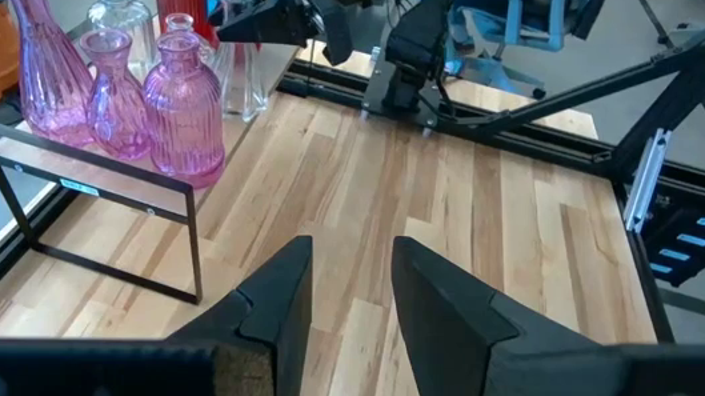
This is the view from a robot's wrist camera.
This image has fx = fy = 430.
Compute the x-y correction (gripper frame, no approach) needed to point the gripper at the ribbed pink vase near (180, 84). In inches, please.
4.6 inches to the left, 0.5 inches up.

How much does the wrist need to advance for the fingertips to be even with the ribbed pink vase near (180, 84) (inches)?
Approximately 9.2 inches.

